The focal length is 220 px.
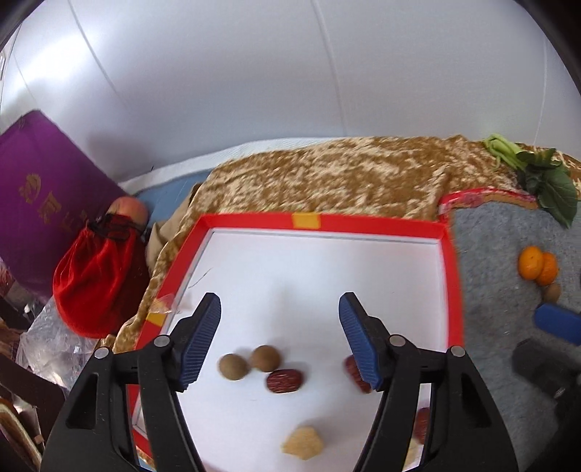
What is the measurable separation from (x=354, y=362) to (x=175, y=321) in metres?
0.174

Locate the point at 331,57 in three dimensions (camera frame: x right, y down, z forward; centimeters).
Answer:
(6.8, -23.5, 21.6)

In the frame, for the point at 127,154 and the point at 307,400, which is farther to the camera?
the point at 127,154

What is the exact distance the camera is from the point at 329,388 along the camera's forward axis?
135 millimetres

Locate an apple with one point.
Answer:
(129, 211)

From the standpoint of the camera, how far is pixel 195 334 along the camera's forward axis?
0.080 meters

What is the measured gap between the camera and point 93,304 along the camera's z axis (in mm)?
178

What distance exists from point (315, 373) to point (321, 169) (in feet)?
0.757

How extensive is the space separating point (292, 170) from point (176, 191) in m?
0.201

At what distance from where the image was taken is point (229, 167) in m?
0.313

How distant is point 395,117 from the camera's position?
0.265 meters

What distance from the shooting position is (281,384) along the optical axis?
0.133 meters

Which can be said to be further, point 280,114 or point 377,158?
point 280,114

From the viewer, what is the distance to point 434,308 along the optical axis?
145 mm

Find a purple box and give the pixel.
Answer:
(40, 189)

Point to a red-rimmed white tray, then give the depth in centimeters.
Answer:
(374, 222), 18.8 centimeters

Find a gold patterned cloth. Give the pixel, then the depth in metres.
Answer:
(327,174), 0.265 metres

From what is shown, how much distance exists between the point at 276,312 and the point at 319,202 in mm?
128

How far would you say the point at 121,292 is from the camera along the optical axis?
199 mm

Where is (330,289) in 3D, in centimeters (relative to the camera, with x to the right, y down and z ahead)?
(4.4, 4.4, 18.4)

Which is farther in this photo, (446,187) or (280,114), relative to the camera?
(280,114)

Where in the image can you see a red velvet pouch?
(94, 280)
